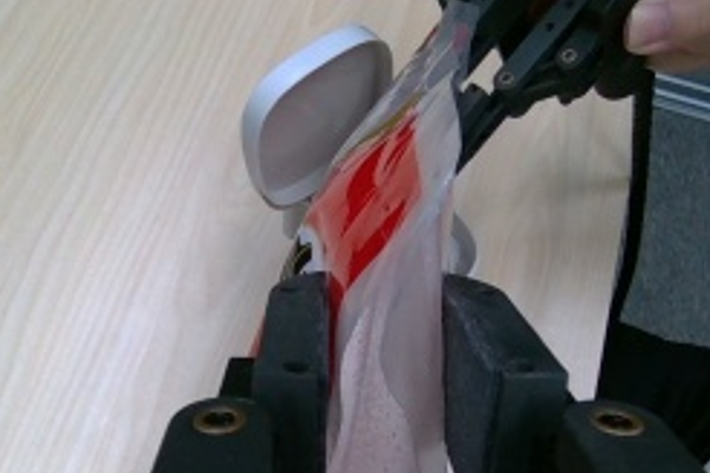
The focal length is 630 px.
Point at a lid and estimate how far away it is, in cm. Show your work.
Position in the image: (316, 93)
Edge pixels: (254, 185), (362, 28)
Apparent size = sqrt((362 - 254)**2 + (185 - 28)**2) = 191 px
Actual size ~ 7.5 cm
Depth = focal length * actual size / apparent size = 630 * 7.5 / 191 = 24.7 cm
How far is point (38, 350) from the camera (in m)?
0.381
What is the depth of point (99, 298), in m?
0.394
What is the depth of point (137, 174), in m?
0.427
